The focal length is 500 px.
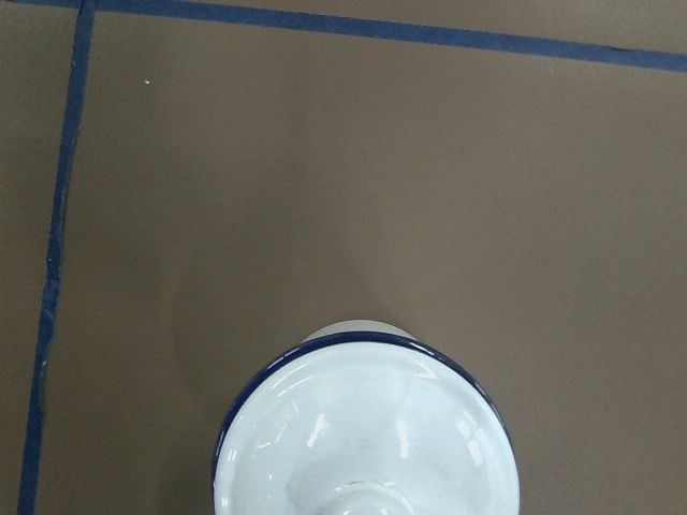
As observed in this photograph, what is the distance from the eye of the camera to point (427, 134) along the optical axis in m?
0.275

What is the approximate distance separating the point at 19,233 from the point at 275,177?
14.7cm

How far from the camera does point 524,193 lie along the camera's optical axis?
0.274m

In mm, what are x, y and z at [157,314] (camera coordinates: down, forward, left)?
(30, 278, 104)

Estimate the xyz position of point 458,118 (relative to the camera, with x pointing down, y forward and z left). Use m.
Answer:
(-0.078, 0.274, -0.063)

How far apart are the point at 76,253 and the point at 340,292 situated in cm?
14.9

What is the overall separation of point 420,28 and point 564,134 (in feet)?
0.322

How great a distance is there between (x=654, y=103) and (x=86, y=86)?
12.38 inches

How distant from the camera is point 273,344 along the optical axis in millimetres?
277

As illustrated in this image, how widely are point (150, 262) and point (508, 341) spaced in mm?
202

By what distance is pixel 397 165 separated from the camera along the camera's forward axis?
0.903ft

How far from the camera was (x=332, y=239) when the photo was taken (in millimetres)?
276

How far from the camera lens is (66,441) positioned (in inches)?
10.96

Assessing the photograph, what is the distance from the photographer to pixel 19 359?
11.00 inches

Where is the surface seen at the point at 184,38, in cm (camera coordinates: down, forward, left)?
(-12.4, 27.8, 8.9)

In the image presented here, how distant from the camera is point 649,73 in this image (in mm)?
272

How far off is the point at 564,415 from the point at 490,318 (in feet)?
0.220

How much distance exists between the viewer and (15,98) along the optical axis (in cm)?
28.0
